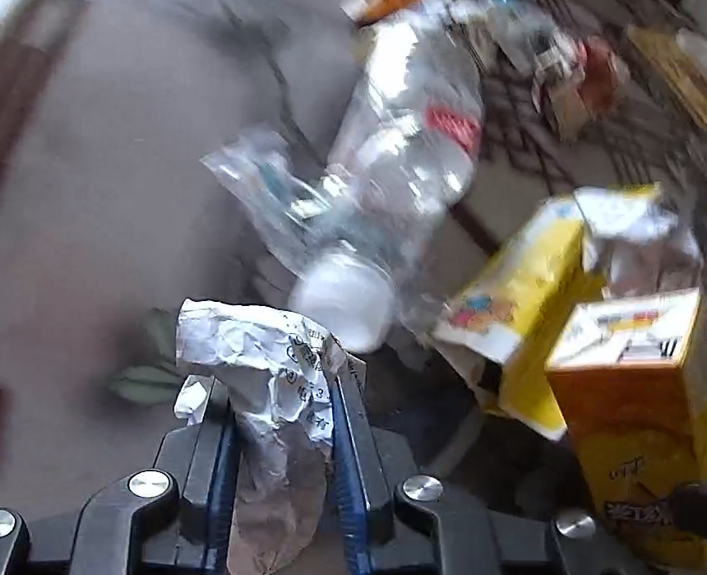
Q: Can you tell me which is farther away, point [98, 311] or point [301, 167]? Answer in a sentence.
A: That would be point [301, 167].
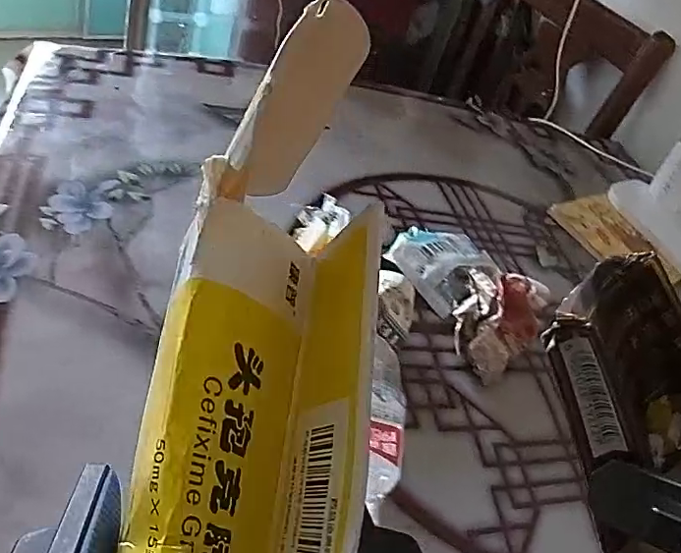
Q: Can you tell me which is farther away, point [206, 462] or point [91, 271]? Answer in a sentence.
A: That would be point [91, 271].
